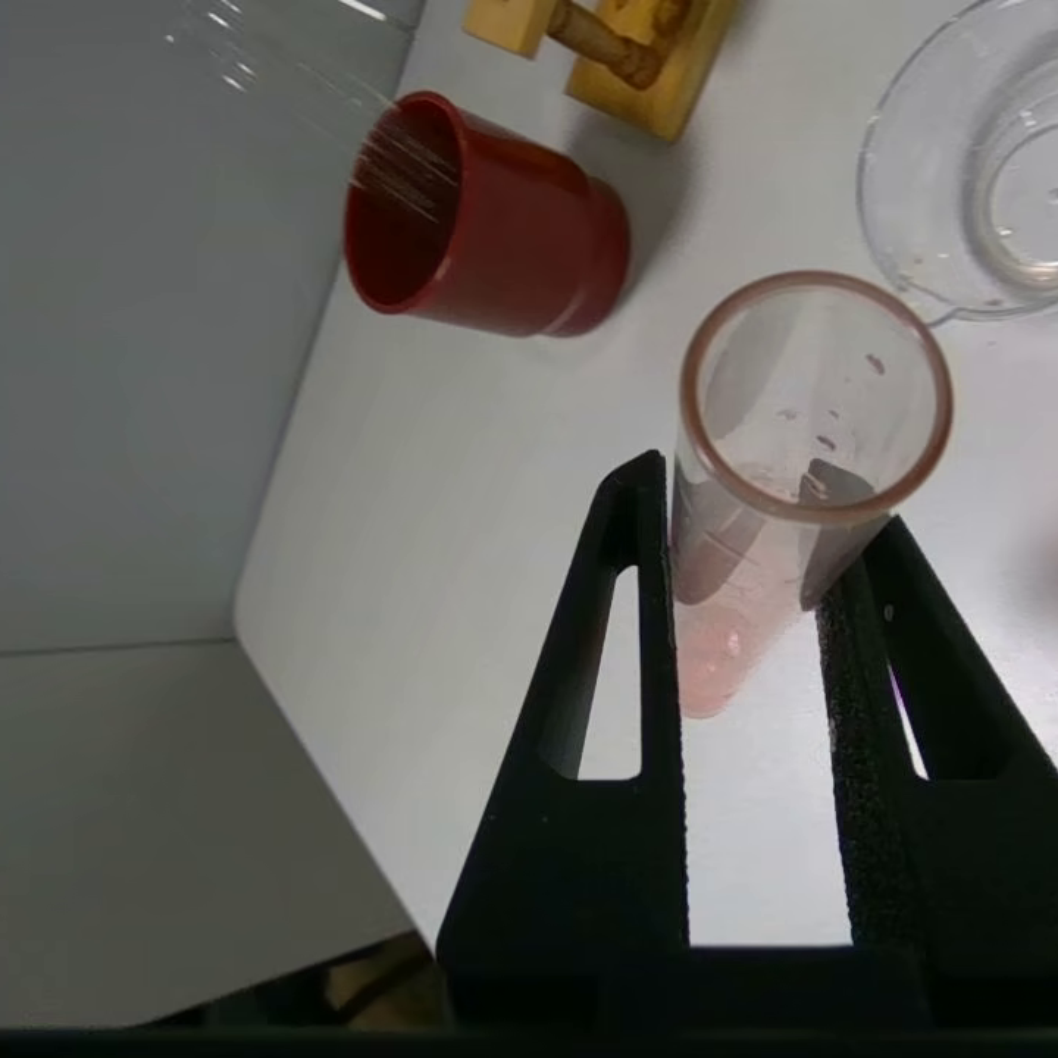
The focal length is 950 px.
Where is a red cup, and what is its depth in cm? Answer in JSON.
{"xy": [487, 229], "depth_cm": 33.7}
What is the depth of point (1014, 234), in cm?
28.8
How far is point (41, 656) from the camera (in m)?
0.58
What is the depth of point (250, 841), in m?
0.81
